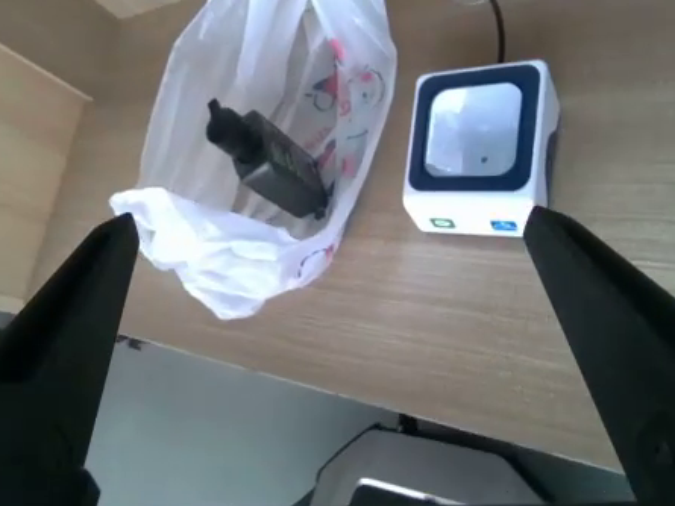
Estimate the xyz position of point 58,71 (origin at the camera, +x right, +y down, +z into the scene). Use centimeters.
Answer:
(-40.4, -26.3, 67.6)

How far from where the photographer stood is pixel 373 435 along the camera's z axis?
1.13 m

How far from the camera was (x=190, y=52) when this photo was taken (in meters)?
0.49

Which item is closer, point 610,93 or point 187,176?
point 610,93

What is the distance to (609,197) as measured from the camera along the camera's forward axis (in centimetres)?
37.4

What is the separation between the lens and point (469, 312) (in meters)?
0.40

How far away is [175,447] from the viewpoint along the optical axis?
1420 mm

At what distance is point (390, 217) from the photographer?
0.45m

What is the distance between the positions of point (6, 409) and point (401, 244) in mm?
385

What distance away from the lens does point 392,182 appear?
0.46 m

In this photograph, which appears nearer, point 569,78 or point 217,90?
point 569,78

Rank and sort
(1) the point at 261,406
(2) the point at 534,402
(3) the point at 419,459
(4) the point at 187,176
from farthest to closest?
(1) the point at 261,406, (3) the point at 419,459, (4) the point at 187,176, (2) the point at 534,402

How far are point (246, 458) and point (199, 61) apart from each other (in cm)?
109.9

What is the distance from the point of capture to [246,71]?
0.52 meters

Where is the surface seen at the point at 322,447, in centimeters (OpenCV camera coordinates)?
(-3.9, 47.4, 120.8)

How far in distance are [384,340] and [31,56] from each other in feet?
2.03

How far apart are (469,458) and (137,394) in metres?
1.06

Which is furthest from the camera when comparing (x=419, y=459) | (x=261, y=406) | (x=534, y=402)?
(x=261, y=406)

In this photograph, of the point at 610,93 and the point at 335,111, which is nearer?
the point at 610,93

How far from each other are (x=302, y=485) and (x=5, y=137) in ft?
3.26

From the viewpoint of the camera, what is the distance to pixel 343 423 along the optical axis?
120.1cm

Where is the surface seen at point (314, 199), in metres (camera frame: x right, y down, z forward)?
(-0.022, -0.050, 0.459)

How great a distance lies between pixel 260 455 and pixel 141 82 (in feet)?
3.22
